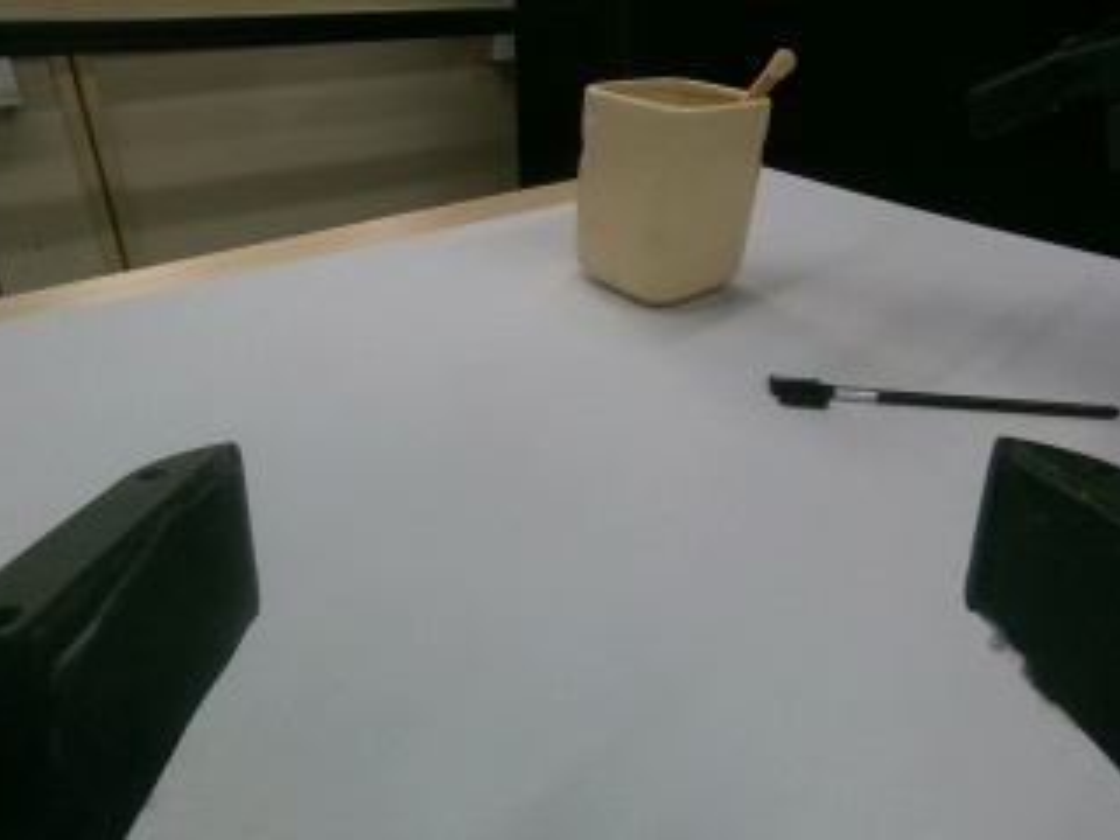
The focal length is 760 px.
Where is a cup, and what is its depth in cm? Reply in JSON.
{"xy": [673, 131], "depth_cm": 38.2}
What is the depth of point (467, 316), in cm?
41.9
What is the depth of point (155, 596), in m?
0.069
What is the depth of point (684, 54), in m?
1.205
